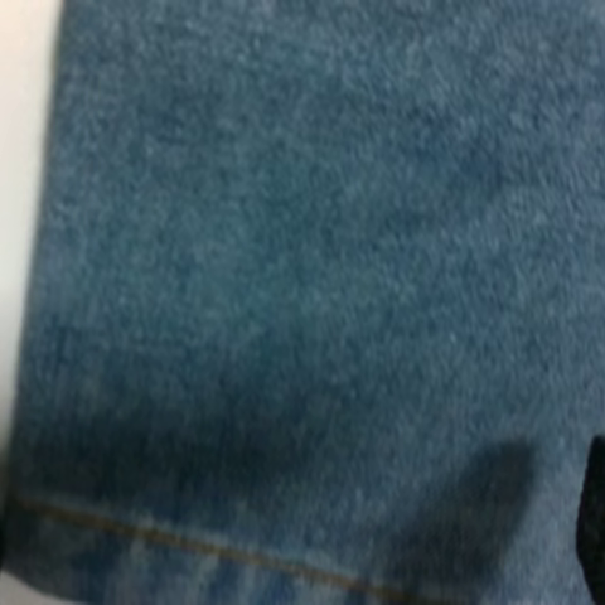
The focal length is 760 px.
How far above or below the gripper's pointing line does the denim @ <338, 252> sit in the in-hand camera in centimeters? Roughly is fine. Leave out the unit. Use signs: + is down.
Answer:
-4
